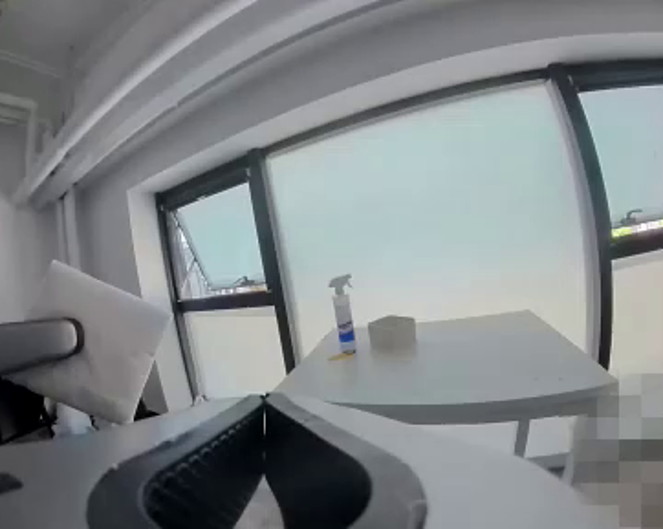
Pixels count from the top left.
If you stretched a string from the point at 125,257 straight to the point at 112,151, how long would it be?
0.73 m.

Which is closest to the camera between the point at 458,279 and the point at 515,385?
The point at 515,385.

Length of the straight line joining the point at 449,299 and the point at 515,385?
0.87 m.

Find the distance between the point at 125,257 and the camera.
1.57 m.

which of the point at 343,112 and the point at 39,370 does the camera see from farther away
The point at 343,112.

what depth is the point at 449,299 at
1.37 m.

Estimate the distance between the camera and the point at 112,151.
1.34 m.

